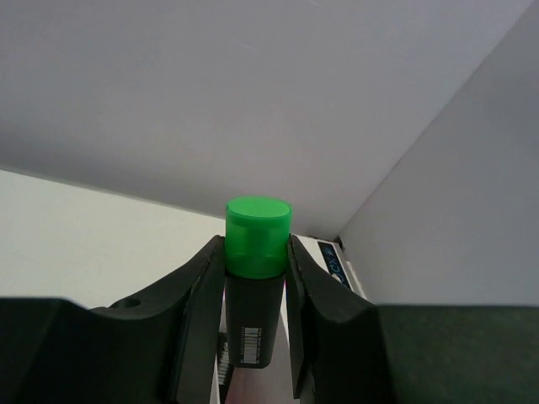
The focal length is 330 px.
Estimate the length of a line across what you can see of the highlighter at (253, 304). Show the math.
True span ~ 8.0 cm
Opposite edges: (250, 367), (260, 196)
Span in the image = sqrt((260 - 250)**2 + (367 - 196)**2) = 171 px
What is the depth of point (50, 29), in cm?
35.1
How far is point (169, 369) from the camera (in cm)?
6.4
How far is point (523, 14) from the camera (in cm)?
43.1
